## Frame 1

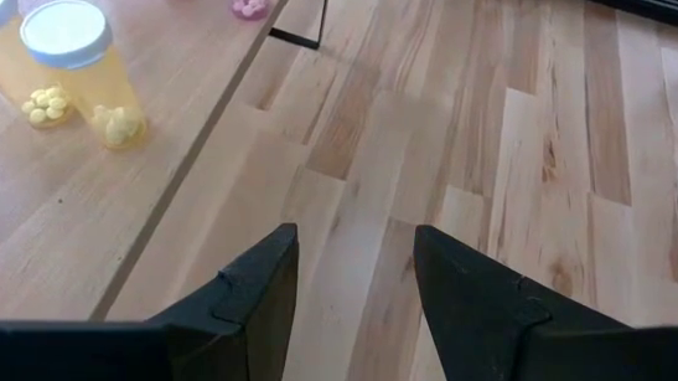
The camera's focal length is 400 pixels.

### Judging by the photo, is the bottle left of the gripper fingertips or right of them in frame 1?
left

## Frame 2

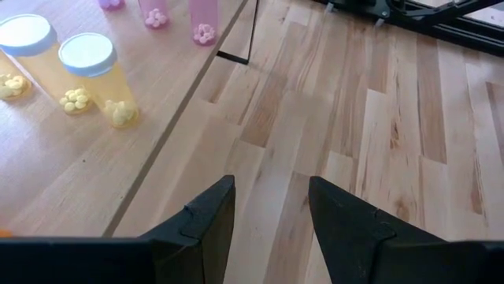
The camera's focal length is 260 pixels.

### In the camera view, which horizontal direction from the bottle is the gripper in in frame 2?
right

